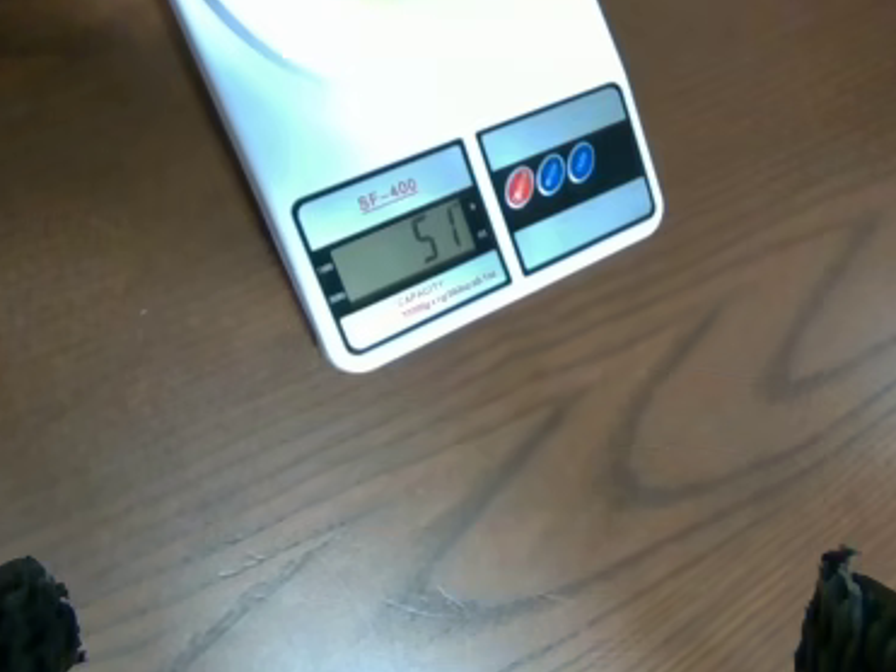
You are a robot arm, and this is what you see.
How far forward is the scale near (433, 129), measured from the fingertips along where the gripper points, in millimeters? 208 millimeters
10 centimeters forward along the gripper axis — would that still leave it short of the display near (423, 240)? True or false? True
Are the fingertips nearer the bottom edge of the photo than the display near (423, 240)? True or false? True
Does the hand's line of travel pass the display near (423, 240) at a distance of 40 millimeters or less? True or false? True
